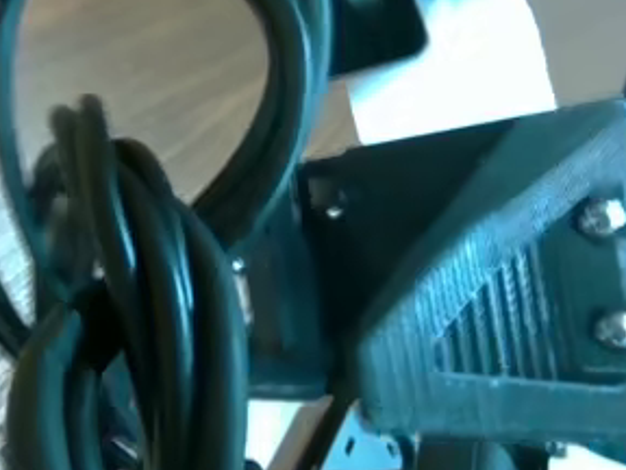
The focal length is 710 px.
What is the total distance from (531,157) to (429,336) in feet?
0.13

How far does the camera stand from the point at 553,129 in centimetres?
13.4

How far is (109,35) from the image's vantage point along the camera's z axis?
489mm

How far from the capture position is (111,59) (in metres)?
0.48

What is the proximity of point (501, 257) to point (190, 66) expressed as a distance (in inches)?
18.44

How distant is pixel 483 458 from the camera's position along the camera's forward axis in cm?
38.6

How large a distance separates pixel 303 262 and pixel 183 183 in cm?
34.6

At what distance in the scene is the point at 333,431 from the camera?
51.0 centimetres

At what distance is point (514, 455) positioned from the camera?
38.9 cm

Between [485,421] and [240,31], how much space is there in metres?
0.55

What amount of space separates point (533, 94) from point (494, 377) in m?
0.09

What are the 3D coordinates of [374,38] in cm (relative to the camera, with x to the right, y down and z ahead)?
(1.4, -4.8, 17.6)

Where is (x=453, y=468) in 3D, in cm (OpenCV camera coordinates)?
(7.3, 12.4, 38.7)

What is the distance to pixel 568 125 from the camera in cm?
13.4

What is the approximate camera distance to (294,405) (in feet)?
1.68

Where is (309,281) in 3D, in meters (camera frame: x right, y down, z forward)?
(-0.001, 0.011, 0.169)

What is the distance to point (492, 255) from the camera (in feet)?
0.39

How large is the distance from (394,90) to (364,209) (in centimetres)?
3.7
